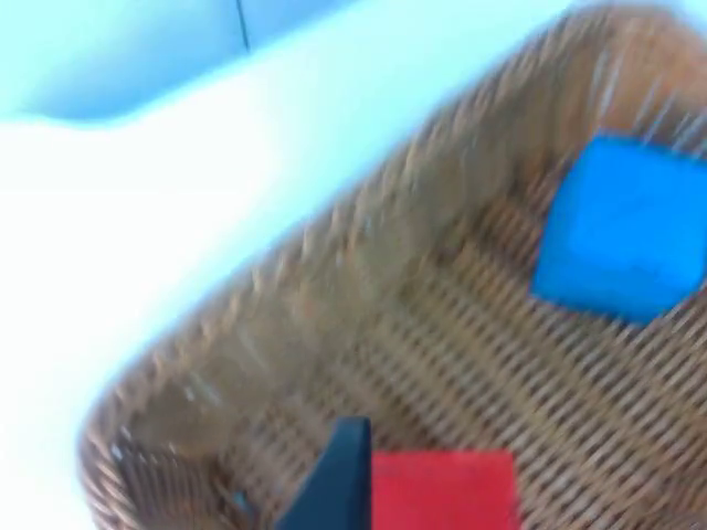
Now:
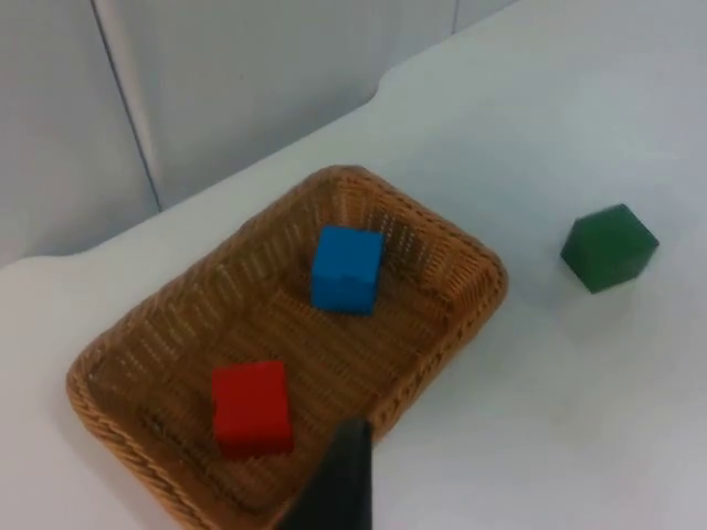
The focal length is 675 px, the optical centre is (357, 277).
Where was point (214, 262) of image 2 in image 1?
[371, 199]
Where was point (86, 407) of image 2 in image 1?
[116, 522]
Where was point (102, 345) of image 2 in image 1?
[151, 369]
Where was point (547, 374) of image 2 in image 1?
out of view
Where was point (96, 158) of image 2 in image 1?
out of view
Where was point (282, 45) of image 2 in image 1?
out of view
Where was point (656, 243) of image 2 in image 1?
out of view
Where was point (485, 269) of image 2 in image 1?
out of view
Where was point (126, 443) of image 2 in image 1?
out of view
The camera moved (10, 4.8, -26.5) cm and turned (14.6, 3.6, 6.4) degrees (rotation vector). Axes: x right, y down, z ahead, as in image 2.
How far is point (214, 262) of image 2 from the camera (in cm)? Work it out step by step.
In image 1: (371, 199)
Lens distortion: small
With the camera's turn undone = (371, 199) rotated by (-14.6, -3.6, -6.4) degrees = (329, 373)
Shift in x = 329 − 214 = 115 px
Pixels from centre = 329 − 357 = -28 px
Depth = (focal length × move right − pixels from centre × move ahead) / shift = (675 × 10 − (-28) × (-26.5)) / 115 = (6750 − 742) / 115 = 6008 / 115 = 52.2 cm
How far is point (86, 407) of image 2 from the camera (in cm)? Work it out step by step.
In image 1: (116, 522)
Lens distortion: small
With the camera's turn undone = (116, 522) rotated by (-14.6, -3.6, -6.4) degrees = (71, 786)
Shift in y = 786 − 407 = 379 px
Pixels from centre = 786 − 277 = 509 px
Depth = (focal length × move down − pixels from centre × move ahead) / shift = (675 × 4.8 − 509 × (-26.5)) / 379 = (3240 − (-13488.5)) / 379 = 16728.5 / 379 = 44.1 cm
